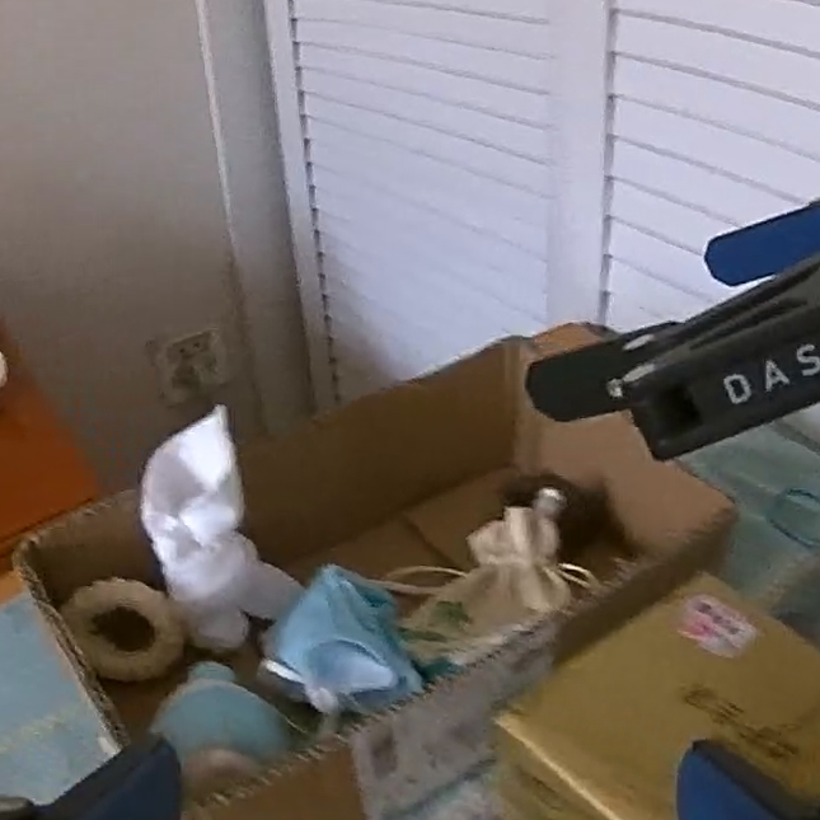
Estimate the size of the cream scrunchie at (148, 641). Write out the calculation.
Actual size ≈ 4.1 cm
Edge pixels: (103, 580), (152, 678)
Apparent size = √((152 - 103)² + (678 - 580)²) = 110 px
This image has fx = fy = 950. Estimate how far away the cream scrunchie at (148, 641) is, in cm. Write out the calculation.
Distance from the camera = focal length · actual size / apparent size = 950 · 4.1 / 110 = 35.4 cm
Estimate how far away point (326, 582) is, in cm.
33.6
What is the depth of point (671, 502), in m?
0.358
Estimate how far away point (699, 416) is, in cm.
19.7
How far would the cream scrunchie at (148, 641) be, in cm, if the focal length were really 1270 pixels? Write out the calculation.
Distance from the camera = focal length · actual size / apparent size = 1270 · 4.1 / 110 = 47.3 cm
